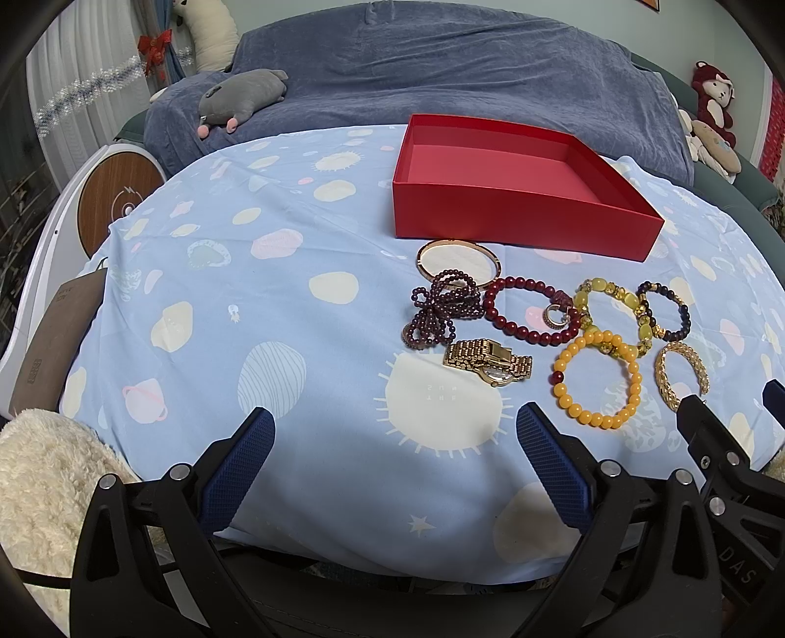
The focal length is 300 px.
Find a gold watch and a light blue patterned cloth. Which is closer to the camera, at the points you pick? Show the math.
Gold watch: pixel (486, 360), depth ~ 14.9 cm
Light blue patterned cloth: pixel (245, 304), depth ~ 19.3 cm
Comparison: 14.9 < 19.3
Closer to the camera: gold watch
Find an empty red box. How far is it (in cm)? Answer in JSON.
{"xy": [514, 216], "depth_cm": 20.1}
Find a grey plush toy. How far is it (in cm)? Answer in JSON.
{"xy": [240, 98], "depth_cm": 78.1}
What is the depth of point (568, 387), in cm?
14.4
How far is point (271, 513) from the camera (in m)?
0.111
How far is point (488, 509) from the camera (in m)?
0.109
